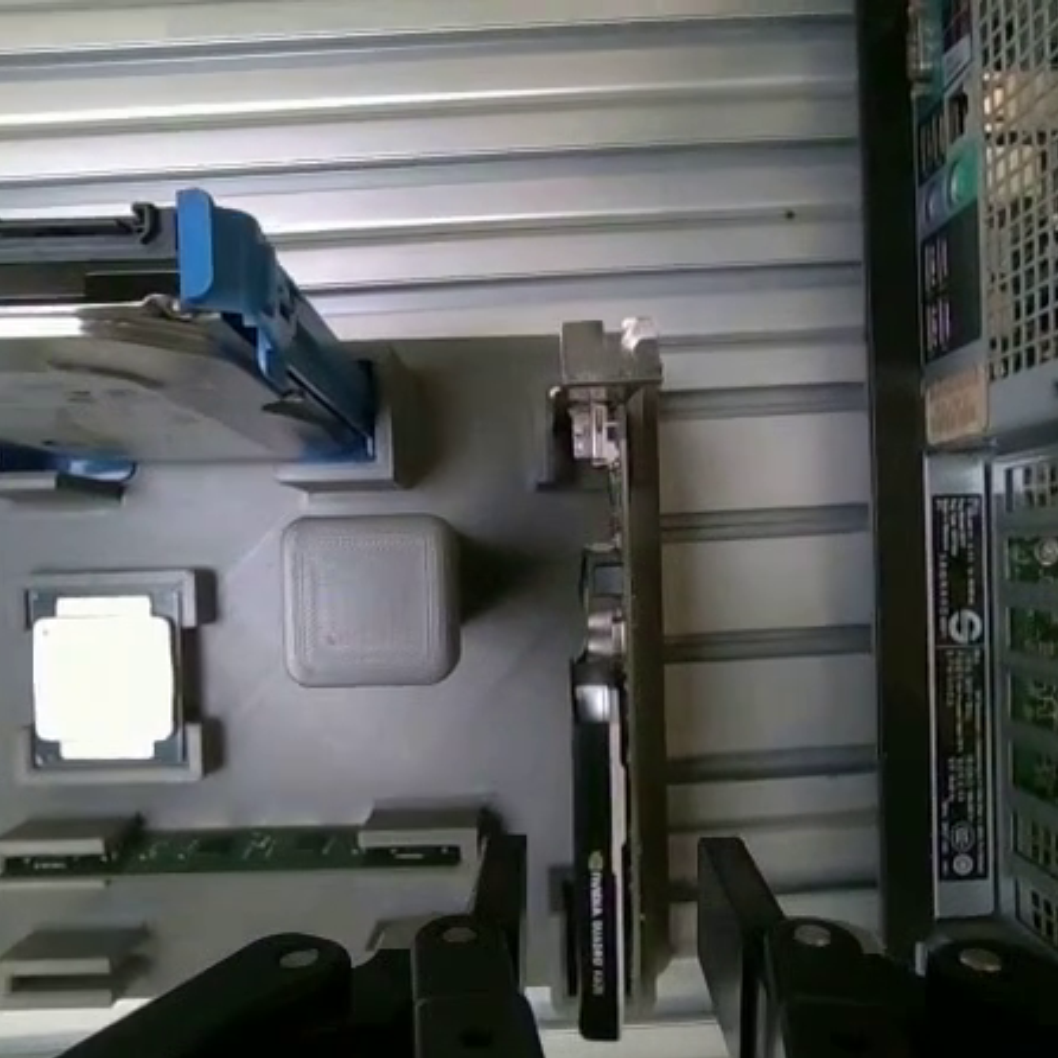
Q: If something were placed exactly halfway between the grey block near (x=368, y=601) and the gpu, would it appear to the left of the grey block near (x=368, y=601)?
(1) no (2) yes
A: 1
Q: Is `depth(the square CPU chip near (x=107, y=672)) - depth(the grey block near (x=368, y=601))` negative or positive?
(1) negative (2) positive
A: 2
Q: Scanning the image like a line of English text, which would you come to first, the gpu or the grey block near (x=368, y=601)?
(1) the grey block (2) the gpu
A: 1
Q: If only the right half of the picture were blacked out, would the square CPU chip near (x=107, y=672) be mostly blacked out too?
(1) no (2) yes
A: 1
